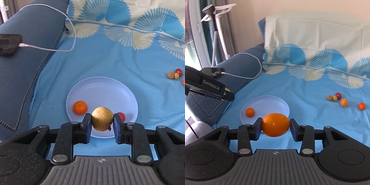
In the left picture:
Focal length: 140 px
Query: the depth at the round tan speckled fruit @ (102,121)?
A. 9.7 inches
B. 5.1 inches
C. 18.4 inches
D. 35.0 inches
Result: B
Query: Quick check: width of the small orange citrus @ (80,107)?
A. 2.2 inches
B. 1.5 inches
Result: B
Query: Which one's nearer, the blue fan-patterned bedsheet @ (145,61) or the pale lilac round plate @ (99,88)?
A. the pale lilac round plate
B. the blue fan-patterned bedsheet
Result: A
